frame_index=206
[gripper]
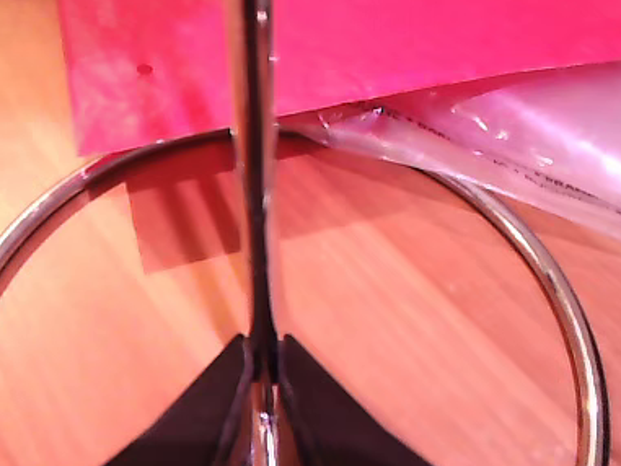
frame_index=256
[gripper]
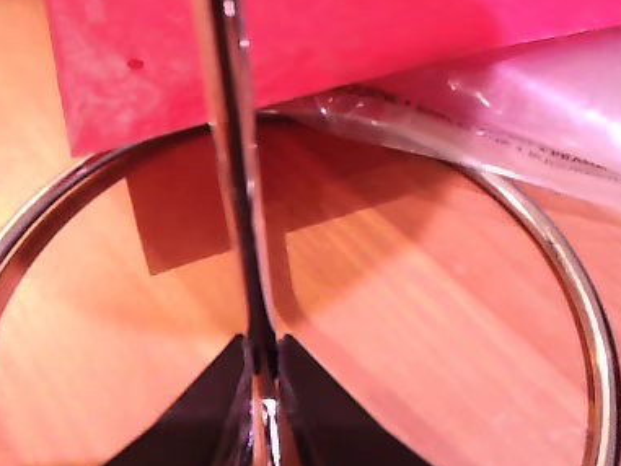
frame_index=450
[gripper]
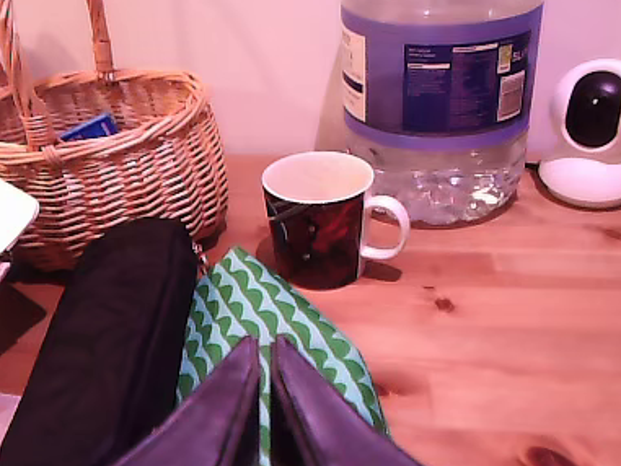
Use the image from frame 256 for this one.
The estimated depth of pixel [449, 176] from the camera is 179 mm.
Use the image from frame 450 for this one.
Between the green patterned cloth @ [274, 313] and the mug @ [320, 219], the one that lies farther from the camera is the mug.
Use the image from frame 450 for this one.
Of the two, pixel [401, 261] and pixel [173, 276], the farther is pixel [401, 261].
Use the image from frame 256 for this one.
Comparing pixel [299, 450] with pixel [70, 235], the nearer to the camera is pixel [299, 450].
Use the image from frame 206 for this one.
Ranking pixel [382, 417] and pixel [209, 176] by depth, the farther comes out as pixel [209, 176].
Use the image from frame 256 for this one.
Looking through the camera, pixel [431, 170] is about 181 mm away.
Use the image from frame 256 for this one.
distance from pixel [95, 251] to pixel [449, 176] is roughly 86 mm
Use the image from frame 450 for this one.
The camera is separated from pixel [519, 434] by 428 mm.
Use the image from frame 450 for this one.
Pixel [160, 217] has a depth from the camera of 542 mm.
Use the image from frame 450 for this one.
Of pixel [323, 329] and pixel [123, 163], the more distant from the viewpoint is pixel [123, 163].
